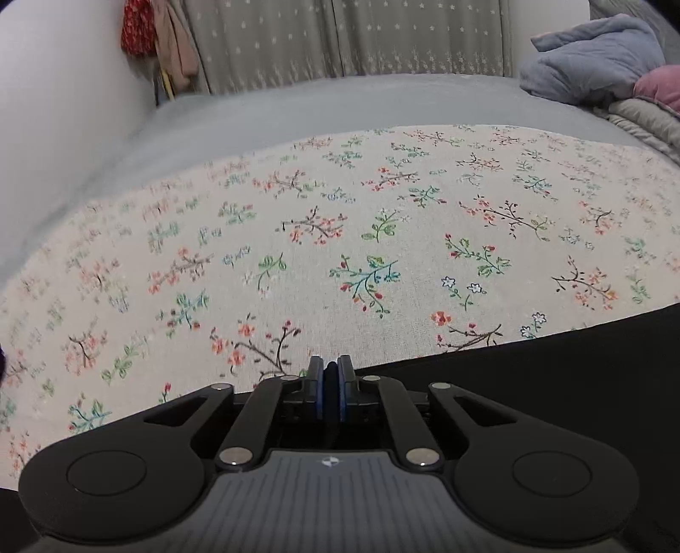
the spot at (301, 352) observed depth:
0.161 metres
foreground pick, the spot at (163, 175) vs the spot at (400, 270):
the spot at (400, 270)
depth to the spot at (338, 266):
0.203 metres
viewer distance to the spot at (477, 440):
0.061 metres
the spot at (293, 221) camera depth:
0.245 metres
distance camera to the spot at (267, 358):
0.162 metres
